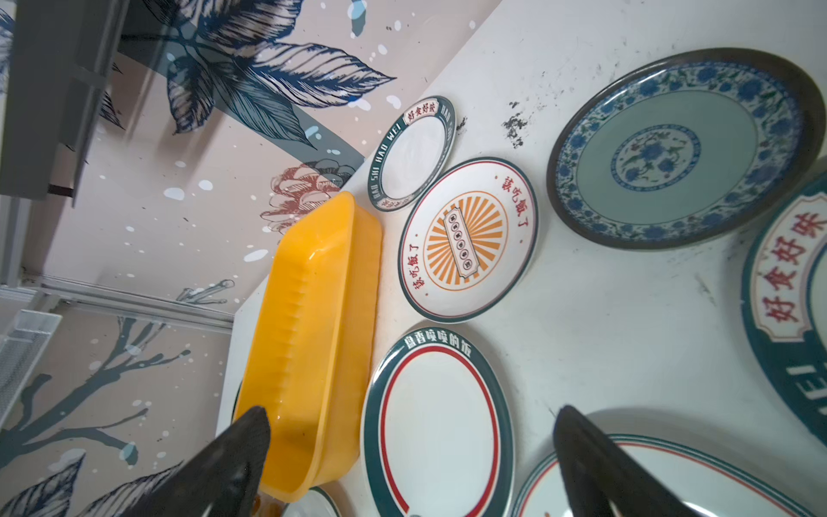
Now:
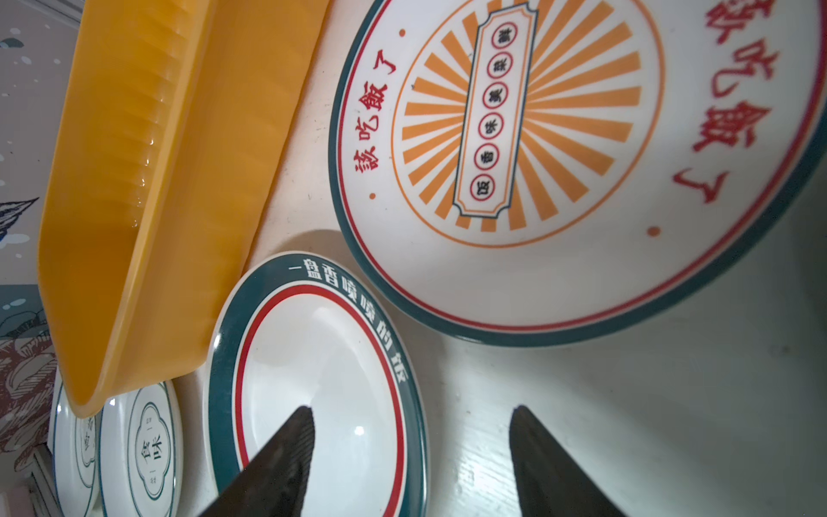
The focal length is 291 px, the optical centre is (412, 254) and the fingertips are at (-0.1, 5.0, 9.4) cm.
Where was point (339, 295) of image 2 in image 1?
[426, 346]
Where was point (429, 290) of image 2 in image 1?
[463, 309]
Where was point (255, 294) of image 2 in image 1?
[382, 384]
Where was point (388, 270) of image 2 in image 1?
[445, 314]
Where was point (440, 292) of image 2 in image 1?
[468, 307]
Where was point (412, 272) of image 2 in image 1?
[455, 308]
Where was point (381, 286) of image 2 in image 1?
[444, 320]
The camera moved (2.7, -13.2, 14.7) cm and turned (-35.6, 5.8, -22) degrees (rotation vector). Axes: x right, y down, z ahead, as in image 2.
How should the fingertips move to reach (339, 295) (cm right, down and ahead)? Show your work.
Match in image 1: (426, 346)
Lens distortion: small
Corrected for the turn = (426, 346) rotated by (35.6, -5.8, 22) degrees = (396, 156)
Disparity in y = 156 − 295 = -139 px
Pixels from centre = 156 − 254 = -98 px
Depth = (focal length × move down − pixels from centre × move ahead) ÷ disparity = (291 × (-13.2) − (-98) × 14.7) ÷ (-139) = (-3841.2 − (-1440.6)) ÷ (-139) = -2400.6 ÷ (-139) = 17.3 cm
Right of the camera ≈ -4.4 cm
Down from the camera ≈ 2.3 cm
Offset = (right, down, depth) − fingertips = (-4.4, 2.3, 17.3) − (-0.1, 5.0, 9.4) = (-4.3, -2.7, 7.9) cm
Between the fingers? no
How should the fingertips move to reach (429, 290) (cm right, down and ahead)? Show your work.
Match in image 1: (463, 309)
Lens distortion: small
Corrected for the turn = (463, 309) rotated by (35.6, -5.8, 22) degrees = (446, 135)
Disparity in y = 135 − 290 = -155 px
Pixels from centre = 135 − 254 = -119 px
Depth = (focal length × move down − pixels from centre × move ahead) ÷ disparity = (291 × (-13.2) − (-119) × 14.7) ÷ (-155) = (-3841.2 − (-1749.3)) ÷ (-155) = -2091.9 ÷ (-155) = 13.5 cm
Right of the camera = (x − centre x) × depth ÷ focal length = (429 − 412) × 13.5 ÷ 291 = 0.8 cm
Down from the camera = (y − centre y) × depth ÷ focal length = (290 − 254) × 13.5 ÷ 291 = 1.7 cm
Offset = (right, down, depth) − fingertips = (0.8, 1.7, 13.5) − (-0.1, 5.0, 9.4) = (0.9, -3.3, 4.1) cm
Between the fingers? no
